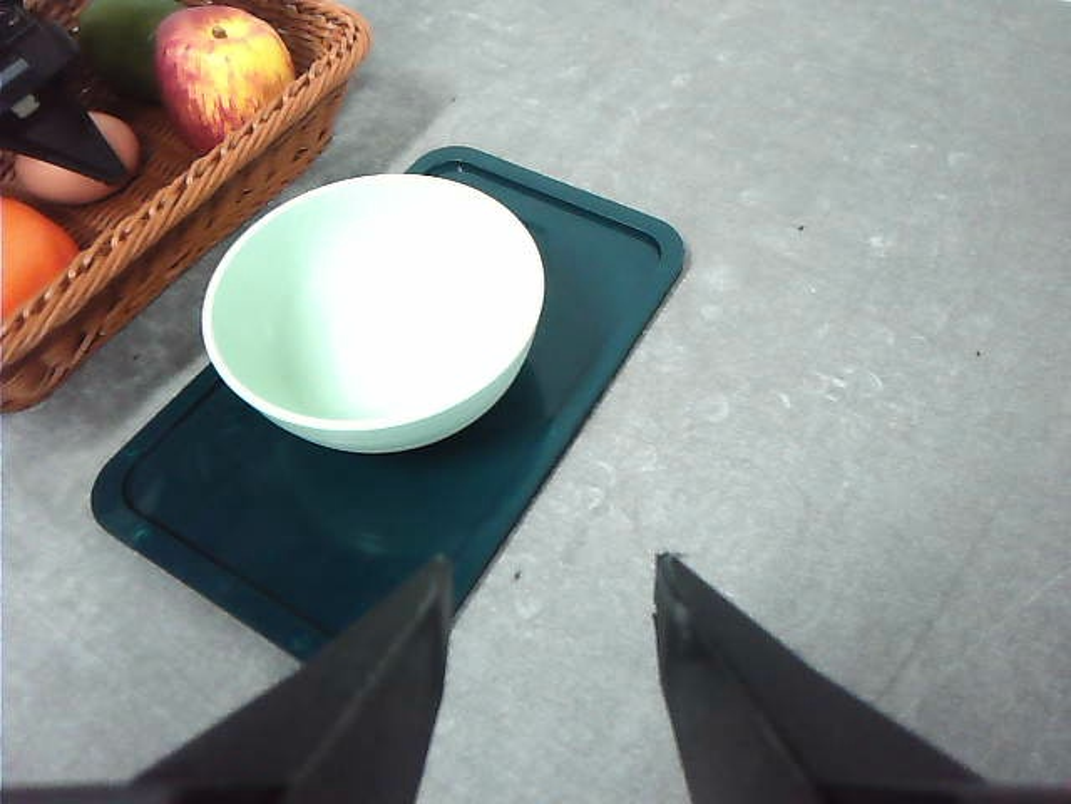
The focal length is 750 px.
**Question:** how wide would u say the bowl near <372, 309> is
(Unit: millimetres) No need to be exact. Leave out the unit.
**Answer:** 127

**Question:** How far is the bowl near <372, 309> to the egg near <64, 185>? (Unit: millimetres) No need to be exact. Leave out the unit.
**Answer:** 176

**Question:** Tell me the distance from the camera to the bowl near <372, 309>. (Unit: millimetres) No need to be exact. Leave out the unit.
**Answer:** 350

